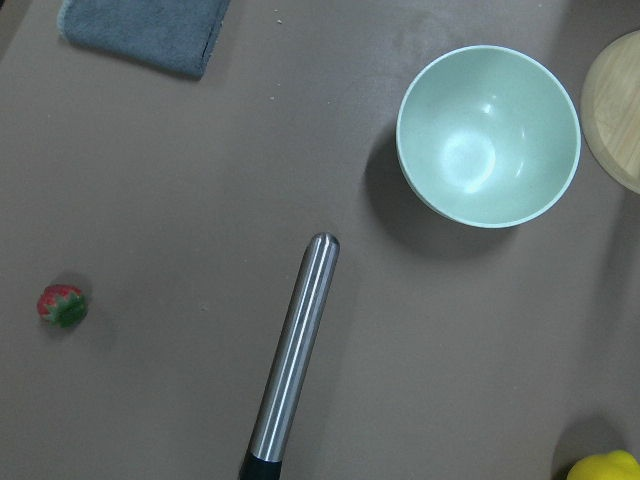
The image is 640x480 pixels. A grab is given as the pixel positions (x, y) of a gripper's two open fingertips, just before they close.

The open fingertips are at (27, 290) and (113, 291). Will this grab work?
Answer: Yes

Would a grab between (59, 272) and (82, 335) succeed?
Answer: Yes

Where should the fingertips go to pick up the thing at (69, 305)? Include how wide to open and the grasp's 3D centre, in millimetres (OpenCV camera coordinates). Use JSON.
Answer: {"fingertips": [[67, 270], [70, 341]], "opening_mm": 54, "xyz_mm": [-193, 51, 354]}

